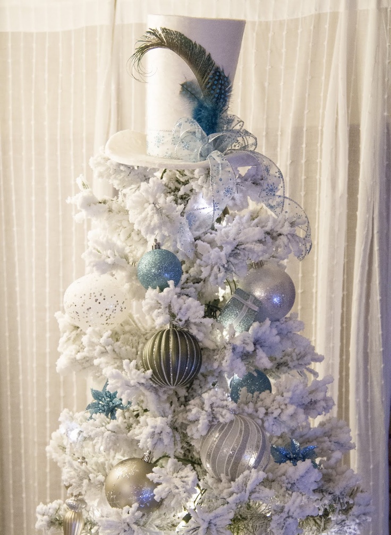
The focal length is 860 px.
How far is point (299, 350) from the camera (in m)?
1.37
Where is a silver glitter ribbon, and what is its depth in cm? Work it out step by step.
Position in the image: (227, 177)
Edge pixels: (173, 129), (311, 248)
Size in the image = √((311 - 173)² + (248 - 129)²) = 182 px
True size ≈ 27.7 cm
Distance = focal length × true size / size in the image = 860 × 27.7 / 182 = 130.9 cm
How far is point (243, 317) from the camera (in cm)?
132.8
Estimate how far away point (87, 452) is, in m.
1.36
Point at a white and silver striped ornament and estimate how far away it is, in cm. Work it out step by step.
Position in the image: (235, 448)
Edge pixels: (201, 459), (266, 437)
Size in the image = √((266 - 201)² + (459 - 437)²) = 69 px
True size ≈ 10.1 cm
Distance = focal length × true size / size in the image = 860 × 10.1 / 69 = 125.9 cm
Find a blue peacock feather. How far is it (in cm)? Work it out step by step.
Position in the image: (203, 72)
Edge pixels: (152, 28), (224, 112)
Size in the image = √((224 - 152)² + (112 - 28)²) = 111 px
True size ≈ 16.8 cm
Distance = focal length × true size / size in the image = 860 × 16.8 / 111 = 130.2 cm
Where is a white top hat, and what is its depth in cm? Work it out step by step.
Position in the image: (172, 91)
Edge pixels: (134, 164), (212, 19)
Size in the image = √((212 - 134)² + (164 - 19)²) = 165 px
True size ≈ 25.4 cm
Distance = focal length × true size / size in the image = 860 × 25.4 / 165 = 132.4 cm
